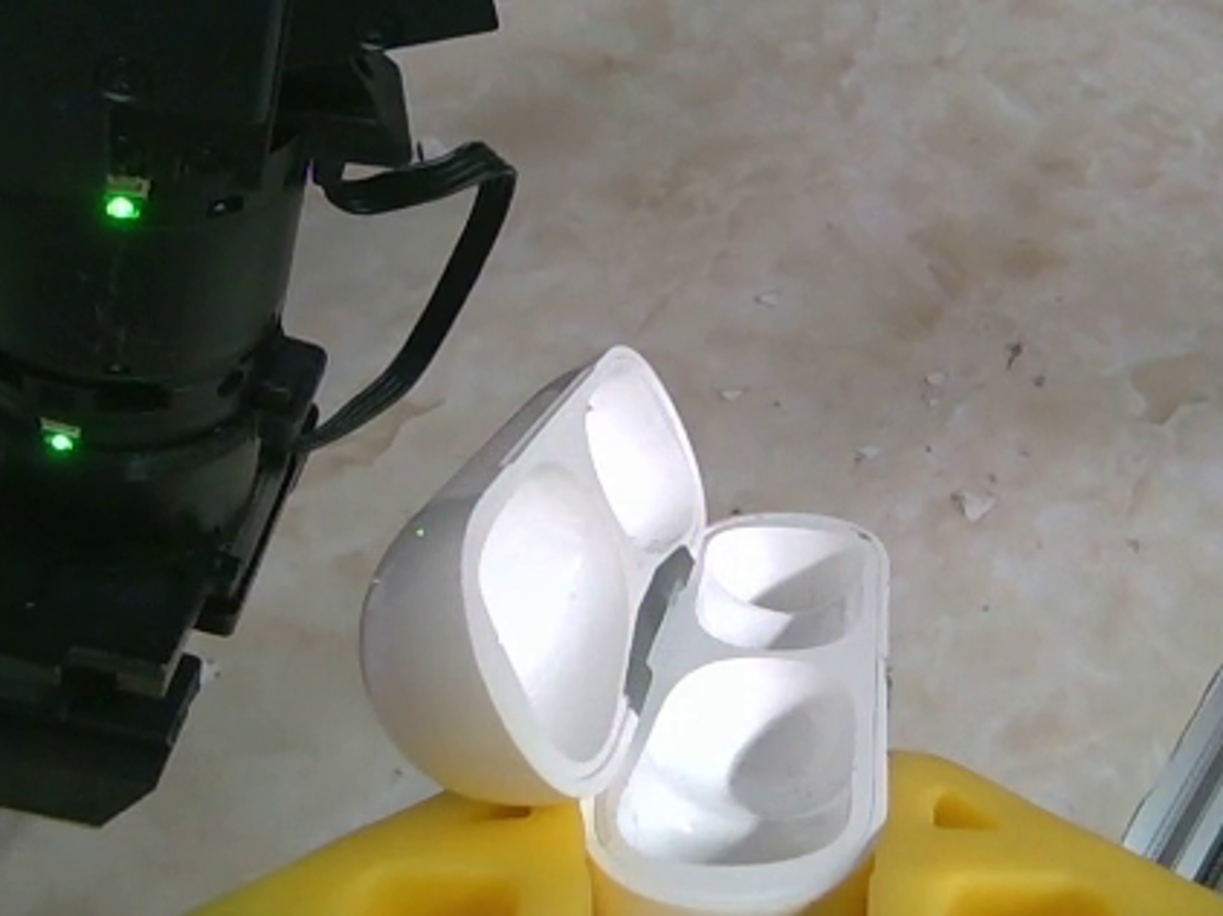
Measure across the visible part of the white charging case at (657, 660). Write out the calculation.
Actual size ~ 3.7 cm
Opposite edges: (439, 493), (878, 831)
Size in pixels = sqrt((878 - 439)**2 + (831 - 493)**2) = 554 px
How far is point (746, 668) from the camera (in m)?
0.089
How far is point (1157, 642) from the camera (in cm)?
39.2
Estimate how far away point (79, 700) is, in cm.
23.5
